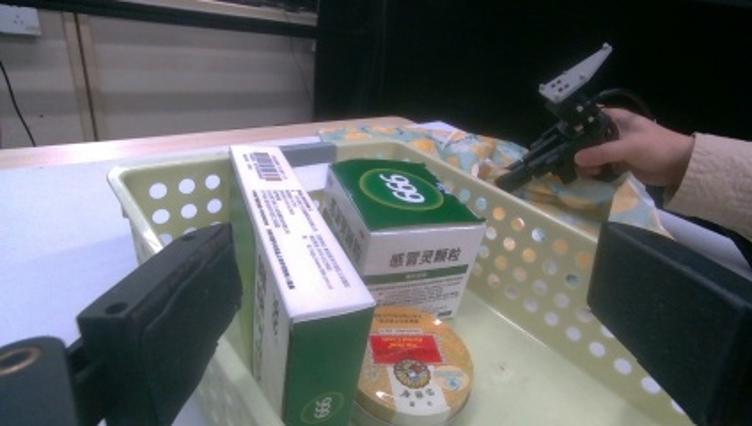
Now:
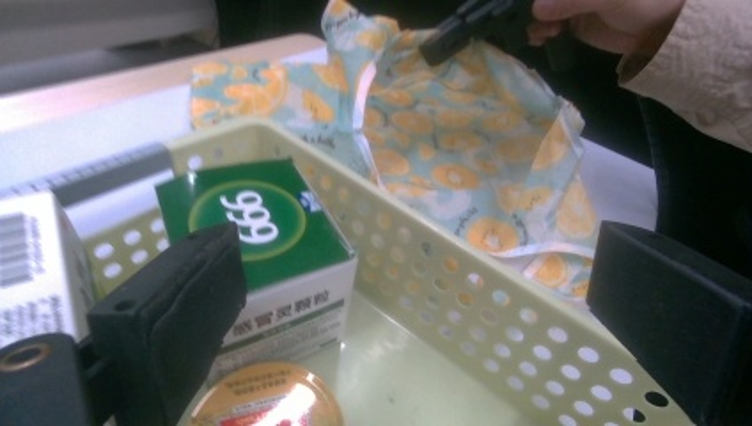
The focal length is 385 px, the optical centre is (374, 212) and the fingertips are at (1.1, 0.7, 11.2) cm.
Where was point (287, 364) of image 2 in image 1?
[418, 312]
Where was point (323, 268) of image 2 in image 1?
[460, 225]
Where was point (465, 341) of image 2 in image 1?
[571, 326]
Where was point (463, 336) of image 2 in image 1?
[570, 320]
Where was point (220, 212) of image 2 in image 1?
[381, 181]
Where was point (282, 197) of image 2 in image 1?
[423, 183]
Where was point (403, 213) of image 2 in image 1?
[516, 204]
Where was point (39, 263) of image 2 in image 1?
[284, 174]
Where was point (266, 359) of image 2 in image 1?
[401, 305]
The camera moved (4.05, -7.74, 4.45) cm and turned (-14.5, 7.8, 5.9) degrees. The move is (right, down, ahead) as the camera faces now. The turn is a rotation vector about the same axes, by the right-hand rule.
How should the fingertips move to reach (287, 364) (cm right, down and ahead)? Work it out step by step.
Match in image 1: (418, 312)
Lens distortion: small
Without the rotation = (418, 312) rotated by (14.5, -7.8, -5.9) degrees = (369, 210)
Parallax in y = 210 − 364 = -154 px
Pixels from centre = 210 − 212 = -2 px
Depth = (focal length × move down − pixels from centre × move ahead) / parallax = (385 × (-7.74) − (-2) × 4.45) / (-154) = (-2979.9 − (-8.9)) / (-154) = -2971 / (-154) = 19.3 cm
Right of the camera = (x − centre x) × depth / focal length = (287 − 374) × 19.3 / 385 = -4.4 cm
Down from the camera = (y − centre y) × depth / focal length = (364 − 212) × 19.3 / 385 = 7.6 cm
Offset = (right, down, depth) − fingertips = (-4.4, 7.6, 19.3) − (1.1, 0.7, 11.2) = (-5.5, 6.9, 8.1) cm
Between the fingers? no
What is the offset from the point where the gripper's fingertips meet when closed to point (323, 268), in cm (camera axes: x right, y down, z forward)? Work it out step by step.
Match in image 1: (460, 225)
Lens distortion: small
Without the rotation = (460, 225) rotated by (14.5, -7.8, -5.9) degrees = (403, 121)
Parallax in y = 121 − 268 = -147 px
Pixels from centre = 121 − 212 = -91 px
Depth = (focal length × move down − pixels from centre × move ahead) / parallax = (385 × (-7.74) − (-91) × 4.45) / (-147) = (-2979.9 − (-404.95)) / (-147) = -2574.95 / (-147) = 17.5 cm
Right of the camera = (x − centre x) × depth / focal length = (323 − 374) × 17.5 / 385 = -2.3 cm
Down from the camera = (y − centre y) × depth / focal length = (268 − 212) × 17.5 / 385 = 2.5 cm
Offset = (right, down, depth) − fingertips = (-2.3, 2.5, 17.5) − (1.1, 0.7, 11.2) = (-3.4, 1.8, 6.3) cm
Between the fingers? no
